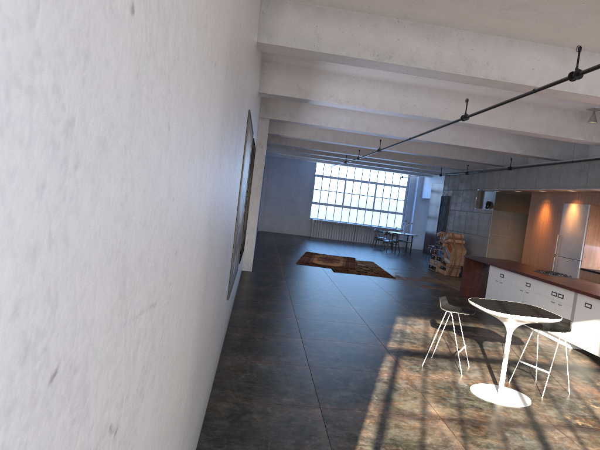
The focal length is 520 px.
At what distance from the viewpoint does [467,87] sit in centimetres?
863

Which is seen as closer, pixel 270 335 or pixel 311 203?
pixel 270 335

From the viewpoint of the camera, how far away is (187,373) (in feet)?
7.91

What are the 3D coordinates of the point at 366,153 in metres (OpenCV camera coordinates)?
(1.50, -2.82, 17.60)

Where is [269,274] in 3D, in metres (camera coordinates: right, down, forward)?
(-1.18, 0.87, 11.77)

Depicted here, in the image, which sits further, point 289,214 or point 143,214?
point 289,214

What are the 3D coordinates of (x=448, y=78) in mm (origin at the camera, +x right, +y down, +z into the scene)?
(1529, -1914, 6281)

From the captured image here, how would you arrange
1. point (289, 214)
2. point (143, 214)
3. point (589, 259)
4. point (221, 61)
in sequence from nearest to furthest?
point (143, 214), point (221, 61), point (589, 259), point (289, 214)

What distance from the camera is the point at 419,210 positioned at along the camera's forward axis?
25168mm

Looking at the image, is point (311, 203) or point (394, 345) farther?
point (311, 203)

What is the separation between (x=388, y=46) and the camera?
5926 mm

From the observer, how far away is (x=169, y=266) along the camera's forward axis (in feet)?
5.07

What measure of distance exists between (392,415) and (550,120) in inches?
270

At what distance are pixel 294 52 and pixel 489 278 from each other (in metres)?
6.99

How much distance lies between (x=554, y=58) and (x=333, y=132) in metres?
8.81

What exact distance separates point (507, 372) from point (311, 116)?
7.27 meters

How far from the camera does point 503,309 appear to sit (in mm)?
5294

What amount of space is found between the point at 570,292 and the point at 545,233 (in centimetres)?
512

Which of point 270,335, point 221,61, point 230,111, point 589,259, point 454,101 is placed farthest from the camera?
point 589,259

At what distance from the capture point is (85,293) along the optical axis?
2.57ft

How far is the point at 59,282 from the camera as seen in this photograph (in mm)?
673

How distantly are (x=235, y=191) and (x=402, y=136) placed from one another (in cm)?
779

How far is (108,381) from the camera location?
38.8 inches
